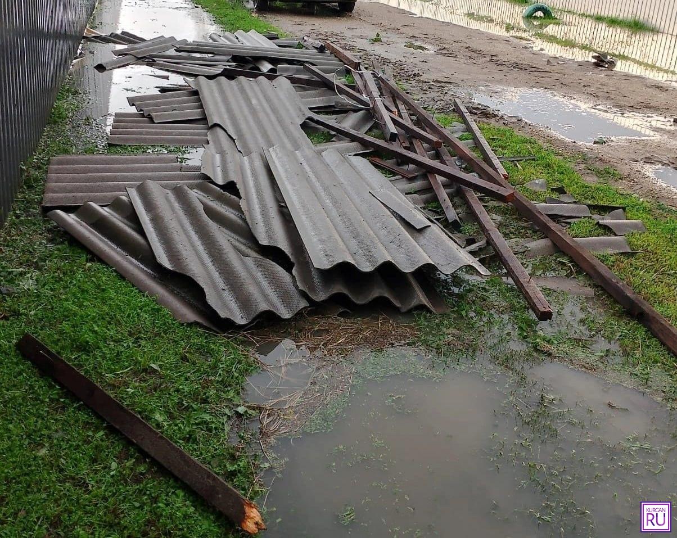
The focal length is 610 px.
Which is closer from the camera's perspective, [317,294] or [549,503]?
[549,503]

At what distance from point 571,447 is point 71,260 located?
158 inches

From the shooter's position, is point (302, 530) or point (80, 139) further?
point (80, 139)

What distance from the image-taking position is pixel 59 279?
4758 millimetres

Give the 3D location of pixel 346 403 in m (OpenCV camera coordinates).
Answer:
(0.05, 0.89, 4.07)

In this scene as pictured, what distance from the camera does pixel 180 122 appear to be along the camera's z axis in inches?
346

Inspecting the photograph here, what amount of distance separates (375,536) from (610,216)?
5.06 metres

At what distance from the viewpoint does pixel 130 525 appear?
3018 millimetres

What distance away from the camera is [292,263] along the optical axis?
5.20m

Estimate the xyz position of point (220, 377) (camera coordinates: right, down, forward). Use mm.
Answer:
(-783, 718, 4066)

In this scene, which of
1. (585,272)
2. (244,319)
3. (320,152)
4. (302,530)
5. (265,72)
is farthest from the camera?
(265,72)

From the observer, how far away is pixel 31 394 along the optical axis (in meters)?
3.69

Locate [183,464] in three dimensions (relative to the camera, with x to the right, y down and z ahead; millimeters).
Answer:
(-825, 1040, 3275)

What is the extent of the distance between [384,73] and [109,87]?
16.3ft

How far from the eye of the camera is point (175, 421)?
3.68 meters

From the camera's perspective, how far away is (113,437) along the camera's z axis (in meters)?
3.48

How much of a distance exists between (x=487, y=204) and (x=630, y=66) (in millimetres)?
10789

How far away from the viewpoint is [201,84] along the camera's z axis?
9.79 m

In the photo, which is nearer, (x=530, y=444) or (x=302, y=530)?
(x=302, y=530)

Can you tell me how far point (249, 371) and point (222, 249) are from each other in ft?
4.14

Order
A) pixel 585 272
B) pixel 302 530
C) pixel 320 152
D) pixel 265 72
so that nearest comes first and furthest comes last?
pixel 302 530 < pixel 585 272 < pixel 320 152 < pixel 265 72

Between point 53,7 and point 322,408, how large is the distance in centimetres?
852

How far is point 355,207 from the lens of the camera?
584 cm
